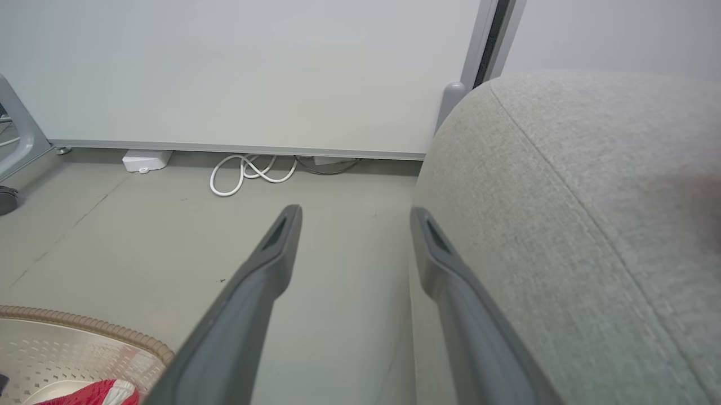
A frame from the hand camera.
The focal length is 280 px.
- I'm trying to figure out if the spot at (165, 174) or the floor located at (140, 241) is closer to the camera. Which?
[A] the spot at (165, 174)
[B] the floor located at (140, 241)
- B
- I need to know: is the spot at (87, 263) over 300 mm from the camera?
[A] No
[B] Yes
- B
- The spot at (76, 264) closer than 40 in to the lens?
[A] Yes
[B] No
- A
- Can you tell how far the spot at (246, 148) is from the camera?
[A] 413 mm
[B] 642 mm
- B
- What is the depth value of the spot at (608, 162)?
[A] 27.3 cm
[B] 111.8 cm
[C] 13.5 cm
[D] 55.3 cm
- C
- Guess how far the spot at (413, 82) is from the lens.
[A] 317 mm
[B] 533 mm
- B
